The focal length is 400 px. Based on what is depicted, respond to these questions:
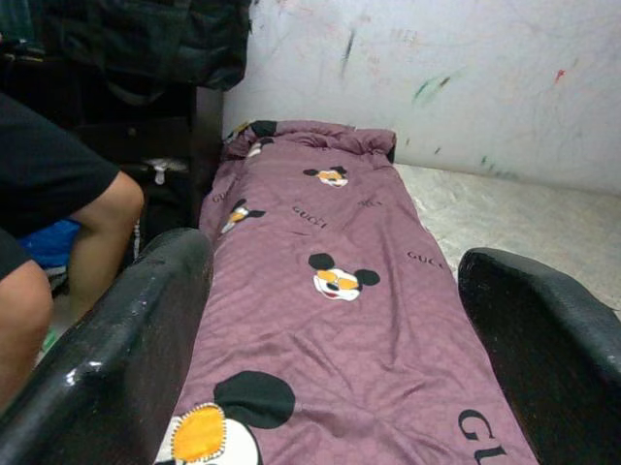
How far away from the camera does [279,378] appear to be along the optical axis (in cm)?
54.0

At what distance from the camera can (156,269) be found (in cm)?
7.3

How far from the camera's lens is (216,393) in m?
0.512

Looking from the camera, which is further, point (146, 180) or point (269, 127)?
point (269, 127)

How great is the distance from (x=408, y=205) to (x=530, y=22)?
2.583 ft

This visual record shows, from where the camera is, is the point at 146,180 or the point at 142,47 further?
the point at 146,180

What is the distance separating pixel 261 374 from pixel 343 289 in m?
0.250

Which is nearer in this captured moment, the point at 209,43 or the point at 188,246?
the point at 188,246

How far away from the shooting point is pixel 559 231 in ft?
3.884

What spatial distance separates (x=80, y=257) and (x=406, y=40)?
1.164m

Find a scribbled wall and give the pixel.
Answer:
[466,69]

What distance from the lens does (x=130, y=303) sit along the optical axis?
0.211 ft

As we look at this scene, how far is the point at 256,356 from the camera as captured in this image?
571mm

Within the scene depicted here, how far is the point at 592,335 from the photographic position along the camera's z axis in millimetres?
60

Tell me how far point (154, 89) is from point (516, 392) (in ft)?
3.416

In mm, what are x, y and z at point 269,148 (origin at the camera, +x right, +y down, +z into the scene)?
(-140, -269, 1279)

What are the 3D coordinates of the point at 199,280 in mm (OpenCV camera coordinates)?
(-26, 11, 92)

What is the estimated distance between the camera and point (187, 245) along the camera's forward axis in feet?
0.289
